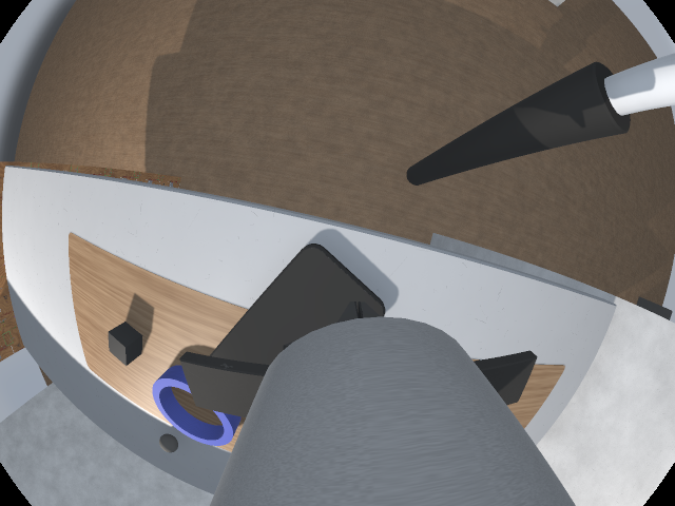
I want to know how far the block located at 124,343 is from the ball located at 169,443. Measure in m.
0.165
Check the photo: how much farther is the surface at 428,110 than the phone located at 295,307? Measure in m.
0.783
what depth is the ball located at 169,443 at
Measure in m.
0.199
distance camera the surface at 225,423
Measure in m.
0.174
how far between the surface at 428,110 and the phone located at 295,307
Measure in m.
1.137
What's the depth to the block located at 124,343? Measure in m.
0.164
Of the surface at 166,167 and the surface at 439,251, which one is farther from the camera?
surface at 166,167
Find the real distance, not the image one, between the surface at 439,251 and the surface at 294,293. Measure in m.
0.105
